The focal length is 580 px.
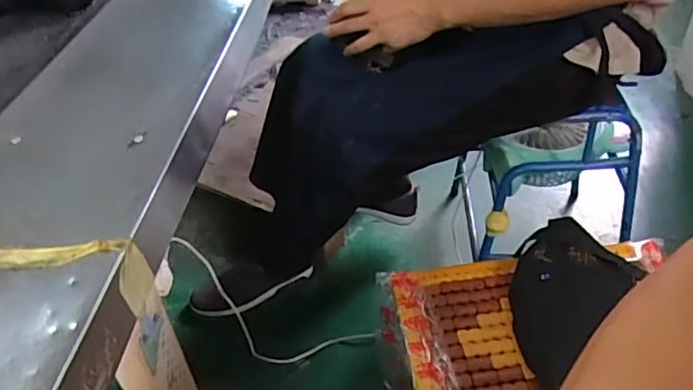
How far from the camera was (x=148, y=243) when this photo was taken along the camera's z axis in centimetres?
74.8

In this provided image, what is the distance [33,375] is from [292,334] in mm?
871

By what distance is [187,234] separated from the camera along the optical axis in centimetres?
142.6

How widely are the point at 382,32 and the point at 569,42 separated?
10.23 inches

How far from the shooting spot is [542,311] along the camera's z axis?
25.75 inches

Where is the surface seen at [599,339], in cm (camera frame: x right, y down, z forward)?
(17.3, 9.8, 39.6)

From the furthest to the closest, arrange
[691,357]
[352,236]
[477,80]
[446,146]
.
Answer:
[352,236] → [446,146] → [477,80] → [691,357]

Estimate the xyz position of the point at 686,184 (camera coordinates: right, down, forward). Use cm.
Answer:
(84.3, -2.7, 142.9)

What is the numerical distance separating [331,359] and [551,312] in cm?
57.9

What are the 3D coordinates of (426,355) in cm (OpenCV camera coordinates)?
(8.8, 17.6, 63.9)

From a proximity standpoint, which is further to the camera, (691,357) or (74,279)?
(74,279)

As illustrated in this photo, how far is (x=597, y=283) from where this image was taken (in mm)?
642

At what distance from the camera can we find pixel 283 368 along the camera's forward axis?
3.649 feet

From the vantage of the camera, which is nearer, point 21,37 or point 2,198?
point 2,198

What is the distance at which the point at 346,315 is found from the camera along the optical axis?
126.2 cm

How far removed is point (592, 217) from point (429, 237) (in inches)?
15.05

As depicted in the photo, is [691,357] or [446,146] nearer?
[691,357]

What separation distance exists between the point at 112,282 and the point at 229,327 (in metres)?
0.80

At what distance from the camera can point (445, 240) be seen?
1.29m

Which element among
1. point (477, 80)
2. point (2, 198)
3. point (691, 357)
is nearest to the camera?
point (691, 357)

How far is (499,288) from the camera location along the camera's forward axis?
69.2 centimetres

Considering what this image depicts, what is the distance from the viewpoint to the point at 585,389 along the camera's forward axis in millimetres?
379

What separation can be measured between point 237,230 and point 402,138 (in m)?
0.60
